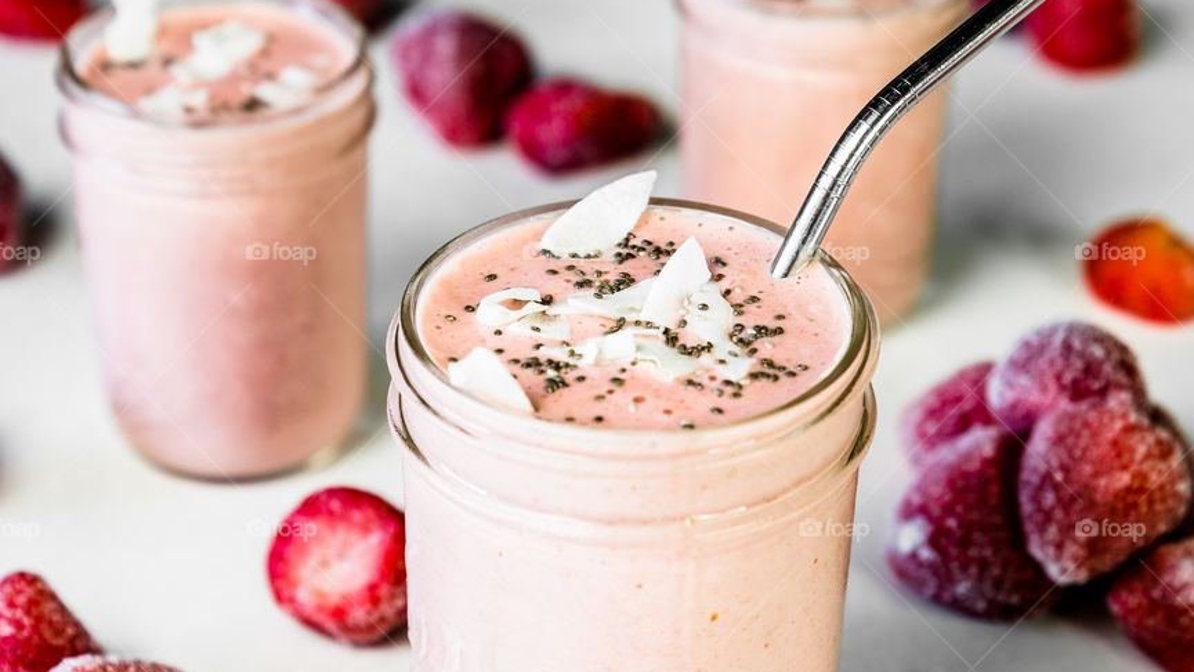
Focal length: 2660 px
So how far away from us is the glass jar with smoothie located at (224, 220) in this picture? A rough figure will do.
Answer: Somewhere near 50 cm.
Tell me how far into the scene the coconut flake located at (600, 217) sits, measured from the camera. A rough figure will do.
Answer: Roughly 42 cm.
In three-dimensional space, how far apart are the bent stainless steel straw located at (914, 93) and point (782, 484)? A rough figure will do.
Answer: I get 6 cm.
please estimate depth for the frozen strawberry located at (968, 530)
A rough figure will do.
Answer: That's 47 cm.
